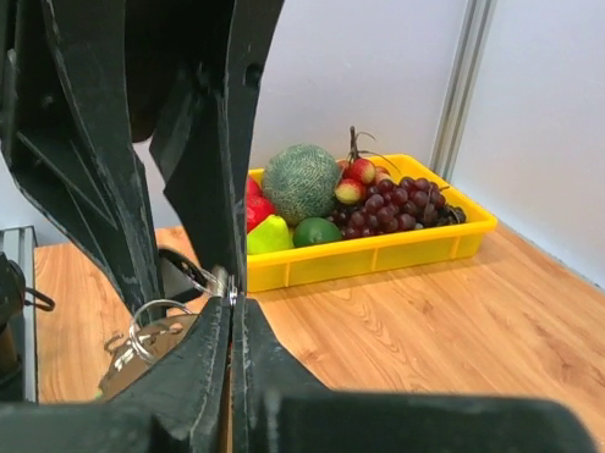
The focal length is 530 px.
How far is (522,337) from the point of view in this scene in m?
0.645

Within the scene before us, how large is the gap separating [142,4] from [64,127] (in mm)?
49

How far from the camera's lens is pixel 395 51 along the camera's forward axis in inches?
34.60

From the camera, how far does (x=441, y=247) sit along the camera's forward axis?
0.742 metres

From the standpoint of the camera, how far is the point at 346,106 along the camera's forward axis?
0.890 metres

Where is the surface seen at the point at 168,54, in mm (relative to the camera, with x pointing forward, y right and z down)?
(165, -43, -55)

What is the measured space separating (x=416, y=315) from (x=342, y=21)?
17.83 inches

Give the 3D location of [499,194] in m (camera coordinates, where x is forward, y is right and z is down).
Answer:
(0.921, 0.321, -0.051)

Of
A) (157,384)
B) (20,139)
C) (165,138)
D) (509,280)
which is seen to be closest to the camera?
(157,384)

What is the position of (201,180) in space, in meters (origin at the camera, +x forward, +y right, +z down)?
(0.177, -0.035, -0.016)

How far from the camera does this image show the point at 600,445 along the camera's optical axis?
519 millimetres

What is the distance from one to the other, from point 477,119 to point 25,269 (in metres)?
0.762

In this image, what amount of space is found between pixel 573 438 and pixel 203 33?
0.150m

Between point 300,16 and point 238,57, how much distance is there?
0.674 metres

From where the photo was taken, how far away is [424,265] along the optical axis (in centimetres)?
75.6

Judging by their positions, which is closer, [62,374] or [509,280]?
[62,374]

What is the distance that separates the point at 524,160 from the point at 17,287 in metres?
0.746

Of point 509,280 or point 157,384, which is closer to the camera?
point 157,384

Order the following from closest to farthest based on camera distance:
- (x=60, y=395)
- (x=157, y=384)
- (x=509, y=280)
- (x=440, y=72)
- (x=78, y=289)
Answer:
(x=157, y=384) → (x=60, y=395) → (x=78, y=289) → (x=509, y=280) → (x=440, y=72)

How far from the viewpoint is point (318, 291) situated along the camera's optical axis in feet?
2.252

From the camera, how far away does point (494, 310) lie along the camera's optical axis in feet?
2.245

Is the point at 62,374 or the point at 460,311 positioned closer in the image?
the point at 62,374

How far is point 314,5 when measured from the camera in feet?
2.575
